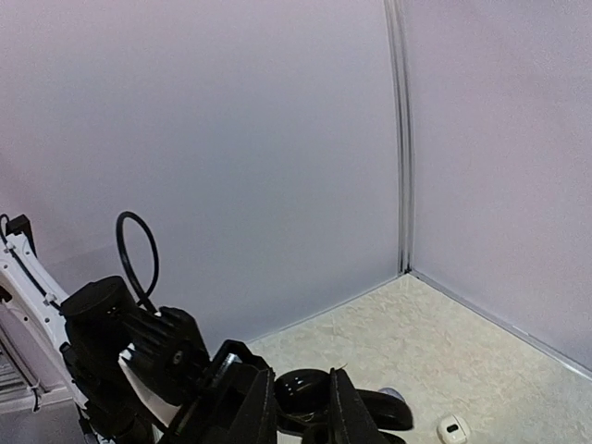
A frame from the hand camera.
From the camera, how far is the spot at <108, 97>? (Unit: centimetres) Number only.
44.5
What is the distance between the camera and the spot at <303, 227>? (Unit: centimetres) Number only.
70.1
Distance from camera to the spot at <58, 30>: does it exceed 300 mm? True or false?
true
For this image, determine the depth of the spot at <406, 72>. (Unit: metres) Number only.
0.679
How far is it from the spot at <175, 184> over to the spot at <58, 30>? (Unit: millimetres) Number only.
367
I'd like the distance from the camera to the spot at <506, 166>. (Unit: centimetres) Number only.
52.1
